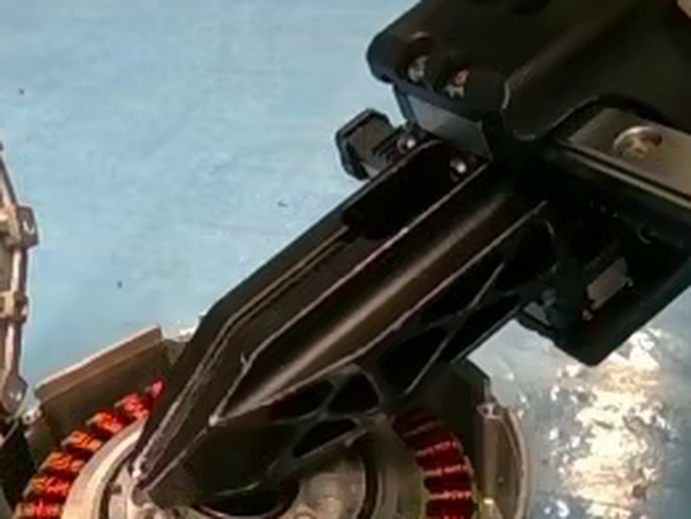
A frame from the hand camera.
Please give distance of the point at (483, 197) from the point at (647, 46). Use centimeters.
Answer: Approx. 3.1 cm.
Is the point at (644, 213) at a shallower depth than the point at (451, 11)? Answer yes or no.
Answer: Yes.
Which is more close to camera, the point at (538, 424) or the point at (647, 46)?
Answer: The point at (647, 46).
How far off is the point at (64, 451) from whoever took this picture? Use centimeters.
Answer: Approx. 18.5 cm.
From the camera, how far is the point at (483, 197)? Use centimeters.
Answer: Approx. 16.1 cm.
Check: the point at (332, 289) nearer than 8 cm to camera? Answer yes or no.
Answer: No.
